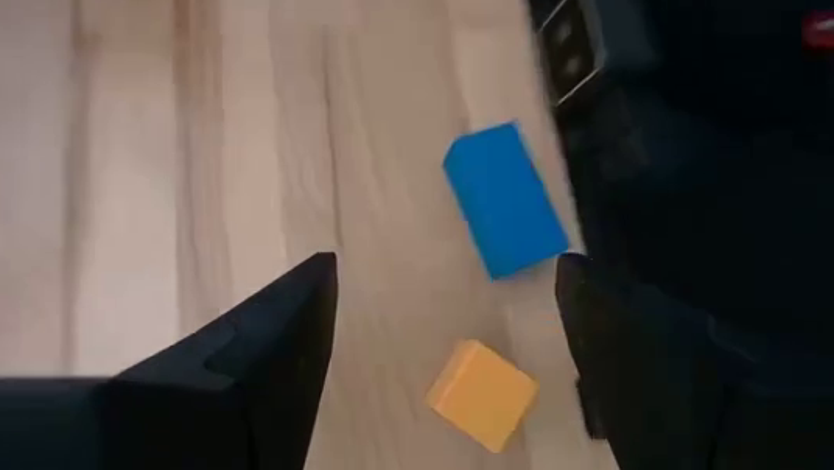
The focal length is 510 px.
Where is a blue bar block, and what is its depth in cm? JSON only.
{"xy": [520, 237], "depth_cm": 20.9}
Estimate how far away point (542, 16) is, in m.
0.274
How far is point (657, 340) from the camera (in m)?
0.069
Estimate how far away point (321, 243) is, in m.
0.227
